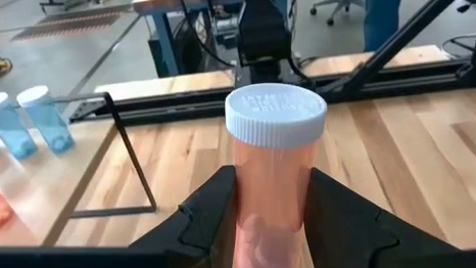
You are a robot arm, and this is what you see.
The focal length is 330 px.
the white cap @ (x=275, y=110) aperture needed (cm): 3
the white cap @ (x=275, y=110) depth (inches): 4
